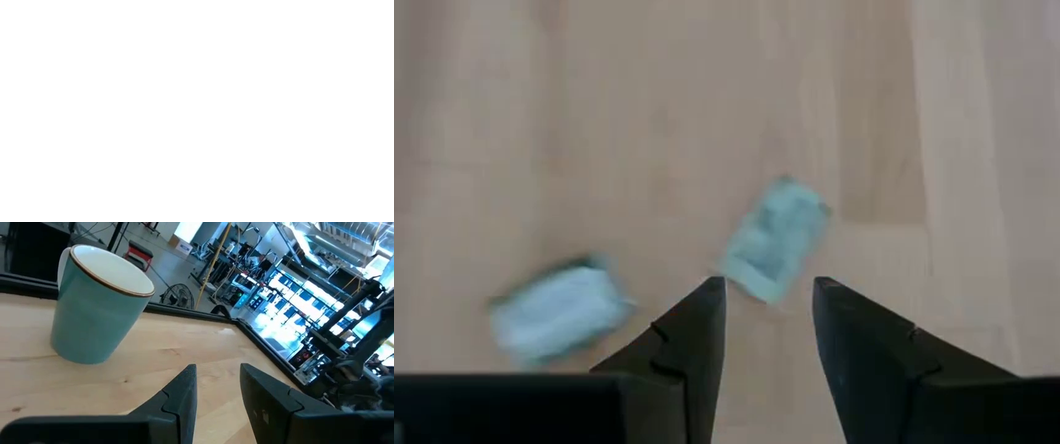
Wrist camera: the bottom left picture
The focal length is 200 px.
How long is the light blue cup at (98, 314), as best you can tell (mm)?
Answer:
~143 millimetres
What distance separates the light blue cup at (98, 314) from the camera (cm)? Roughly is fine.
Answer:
~21 centimetres
